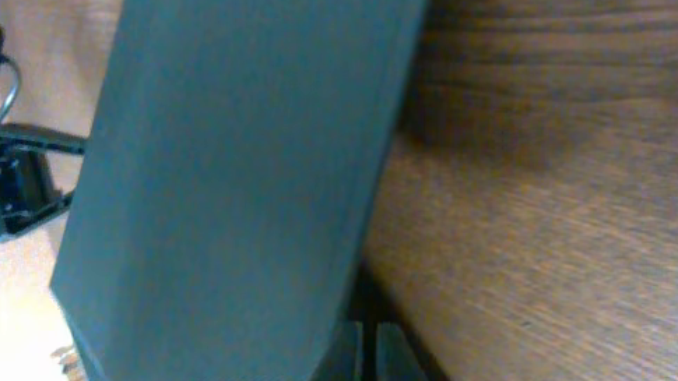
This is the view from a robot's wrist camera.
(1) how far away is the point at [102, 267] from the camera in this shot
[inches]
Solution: 7.8 inches
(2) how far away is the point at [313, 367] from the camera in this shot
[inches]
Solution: 4.2 inches
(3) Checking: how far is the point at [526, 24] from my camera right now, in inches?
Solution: 4.0 inches
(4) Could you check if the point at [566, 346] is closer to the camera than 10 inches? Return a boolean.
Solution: true
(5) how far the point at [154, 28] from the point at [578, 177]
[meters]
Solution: 0.183 meters
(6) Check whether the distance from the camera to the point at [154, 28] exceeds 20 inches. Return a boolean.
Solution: false
